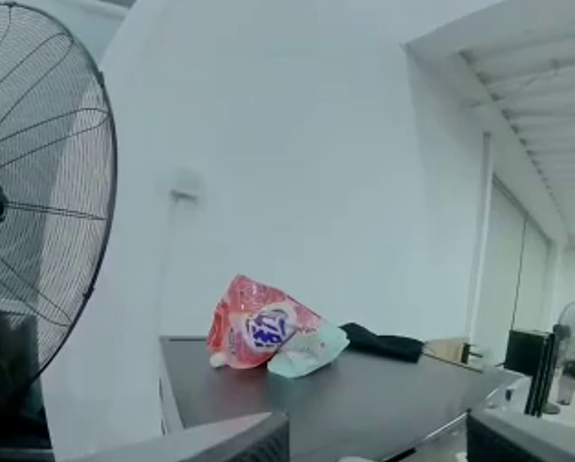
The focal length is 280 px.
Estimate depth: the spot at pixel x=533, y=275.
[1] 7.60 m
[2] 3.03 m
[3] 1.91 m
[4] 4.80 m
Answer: [2]
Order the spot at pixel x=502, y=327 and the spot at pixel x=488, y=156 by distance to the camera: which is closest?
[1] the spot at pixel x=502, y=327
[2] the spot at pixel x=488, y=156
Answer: [2]
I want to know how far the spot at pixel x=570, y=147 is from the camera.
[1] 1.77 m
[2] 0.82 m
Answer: [1]
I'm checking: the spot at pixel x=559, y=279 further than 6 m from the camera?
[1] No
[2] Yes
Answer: [1]
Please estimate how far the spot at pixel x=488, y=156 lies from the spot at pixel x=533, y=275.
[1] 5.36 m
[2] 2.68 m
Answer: [2]
